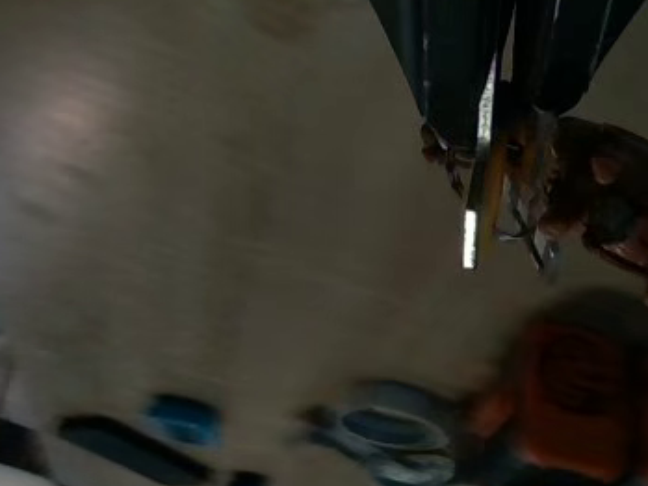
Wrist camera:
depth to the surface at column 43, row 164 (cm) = 38
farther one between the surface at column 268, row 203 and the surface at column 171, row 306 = surface at column 171, row 306
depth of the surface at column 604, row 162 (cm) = 10
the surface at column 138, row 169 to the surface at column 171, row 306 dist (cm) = 15
